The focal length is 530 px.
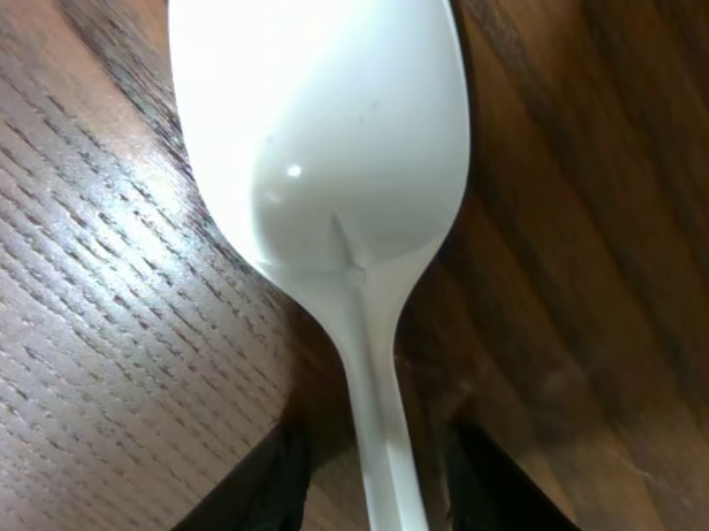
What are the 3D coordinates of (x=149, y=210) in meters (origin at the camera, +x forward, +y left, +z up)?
(0.078, 0.030, 0.008)

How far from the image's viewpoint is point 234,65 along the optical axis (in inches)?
2.63

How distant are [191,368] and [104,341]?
0.58 inches

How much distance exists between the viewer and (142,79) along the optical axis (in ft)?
0.23

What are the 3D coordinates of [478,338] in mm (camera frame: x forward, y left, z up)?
(86, -21, -12)

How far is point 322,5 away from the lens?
64 millimetres

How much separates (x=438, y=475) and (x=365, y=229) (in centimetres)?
5.3

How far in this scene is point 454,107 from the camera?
0.225 feet

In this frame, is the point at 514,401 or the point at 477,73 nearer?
the point at 477,73

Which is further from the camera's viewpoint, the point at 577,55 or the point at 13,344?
the point at 13,344

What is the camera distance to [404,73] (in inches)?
2.63

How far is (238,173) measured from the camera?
2.81 inches

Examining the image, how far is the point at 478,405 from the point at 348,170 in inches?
1.92

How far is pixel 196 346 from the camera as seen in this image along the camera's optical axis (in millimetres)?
88

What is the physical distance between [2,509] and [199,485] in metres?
0.04

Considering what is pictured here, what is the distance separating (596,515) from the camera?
0.10 metres

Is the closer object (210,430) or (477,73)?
(477,73)

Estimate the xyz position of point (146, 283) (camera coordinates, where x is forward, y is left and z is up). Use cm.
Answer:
(8.3, 3.3, -0.3)

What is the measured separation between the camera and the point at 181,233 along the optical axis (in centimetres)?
8.0

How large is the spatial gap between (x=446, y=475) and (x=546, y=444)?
2.0 cm

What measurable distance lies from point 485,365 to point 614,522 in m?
0.05
